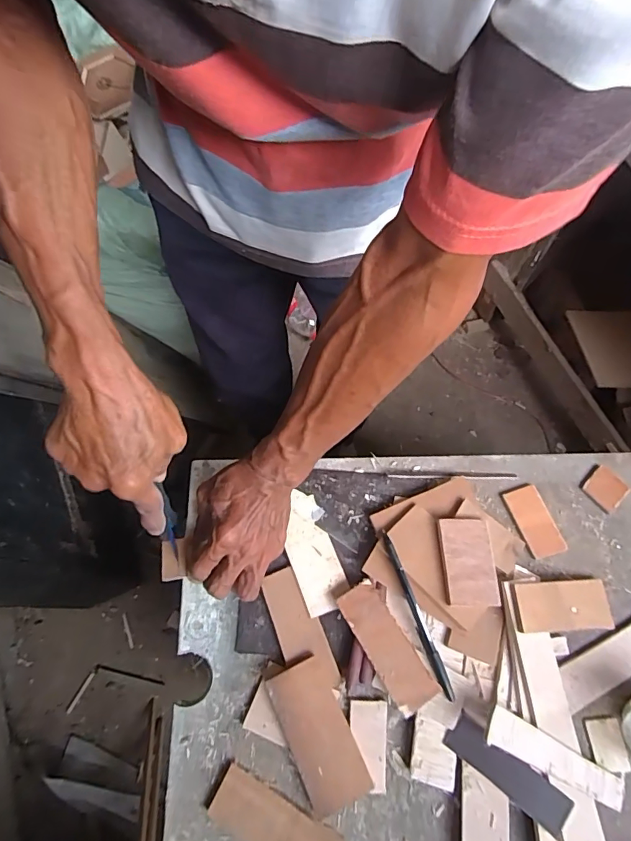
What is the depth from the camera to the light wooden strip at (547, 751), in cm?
38.8
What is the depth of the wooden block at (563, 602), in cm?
44.2
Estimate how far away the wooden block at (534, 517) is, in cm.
48.8
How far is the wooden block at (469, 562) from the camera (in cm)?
44.4
